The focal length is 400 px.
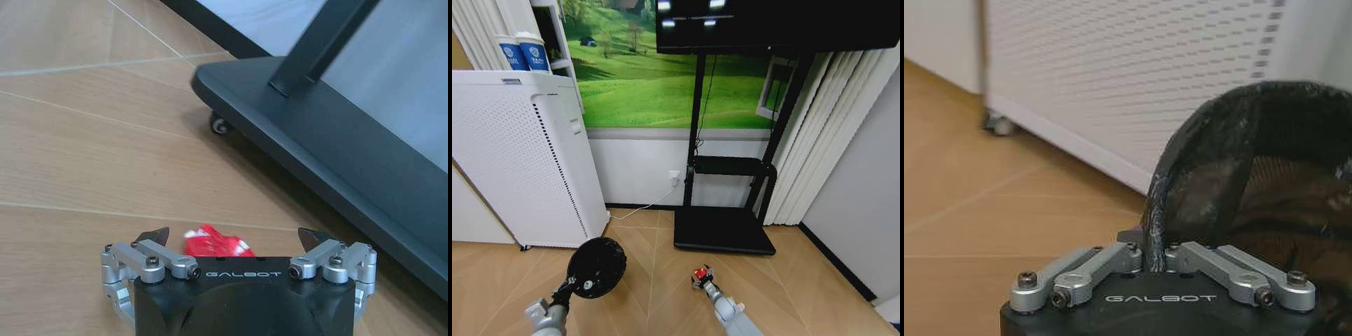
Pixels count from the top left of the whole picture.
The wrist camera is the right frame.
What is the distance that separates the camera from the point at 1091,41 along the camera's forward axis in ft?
1.991

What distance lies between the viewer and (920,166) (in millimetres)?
734

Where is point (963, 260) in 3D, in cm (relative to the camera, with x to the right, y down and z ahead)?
(-22.9, 12.8, 56.8)

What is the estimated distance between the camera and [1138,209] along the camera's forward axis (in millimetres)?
715

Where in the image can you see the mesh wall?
[1310,202]

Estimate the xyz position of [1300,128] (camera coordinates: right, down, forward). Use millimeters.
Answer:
(110, -25, 256)

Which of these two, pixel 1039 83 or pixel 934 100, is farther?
pixel 934 100

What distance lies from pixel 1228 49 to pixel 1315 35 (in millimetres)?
127

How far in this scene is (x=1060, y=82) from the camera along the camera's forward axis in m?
0.681

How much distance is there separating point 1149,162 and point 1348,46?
0.541 meters

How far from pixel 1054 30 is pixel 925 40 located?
0.411 metres

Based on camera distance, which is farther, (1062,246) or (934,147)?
(934,147)

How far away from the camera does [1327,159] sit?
0.873 feet

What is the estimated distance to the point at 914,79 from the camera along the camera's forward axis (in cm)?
103.9

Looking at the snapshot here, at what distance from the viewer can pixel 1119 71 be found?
597 mm

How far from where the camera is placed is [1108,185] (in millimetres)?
762

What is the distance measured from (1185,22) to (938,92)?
73.3cm

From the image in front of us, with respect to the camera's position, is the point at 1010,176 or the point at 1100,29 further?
the point at 1010,176
